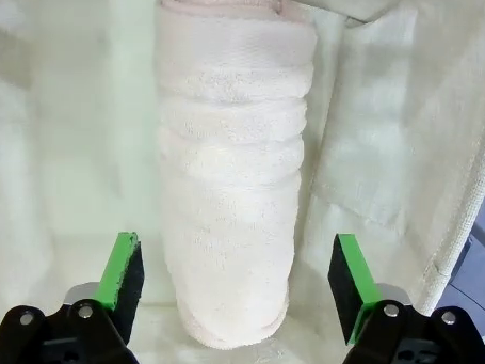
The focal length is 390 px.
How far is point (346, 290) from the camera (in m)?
0.12
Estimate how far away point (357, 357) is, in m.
0.08
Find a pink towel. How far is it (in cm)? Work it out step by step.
Location: (235, 157)
Endpoints: (159, 162), (301, 166)
Size in the image = √((301 − 159)² + (166 − 162)²) = 142 px
True size ≈ 7.0 cm
Depth = focal length × true size / size in the image = 390 × 7.0 / 142 = 19.2 cm
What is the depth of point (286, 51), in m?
0.16
